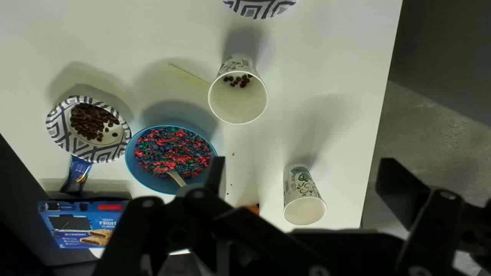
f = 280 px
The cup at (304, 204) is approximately 71 millimeters in width.
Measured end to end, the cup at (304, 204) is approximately 124 millimeters.
